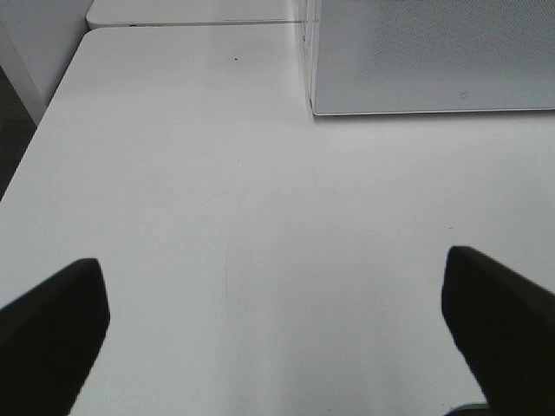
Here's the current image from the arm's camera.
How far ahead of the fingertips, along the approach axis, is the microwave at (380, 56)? Around 0.381 meters
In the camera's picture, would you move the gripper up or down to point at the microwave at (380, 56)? Up
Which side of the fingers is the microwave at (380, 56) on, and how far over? Right: 0.118 meters
